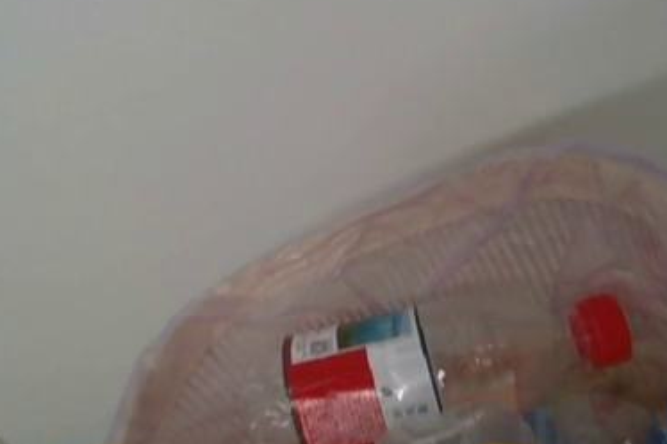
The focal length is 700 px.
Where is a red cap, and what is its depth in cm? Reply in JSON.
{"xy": [598, 323], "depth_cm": 31.8}
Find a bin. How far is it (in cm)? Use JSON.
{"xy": [510, 222], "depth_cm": 32.2}
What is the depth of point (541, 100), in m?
0.481
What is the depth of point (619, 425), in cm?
28.1
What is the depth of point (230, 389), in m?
0.363
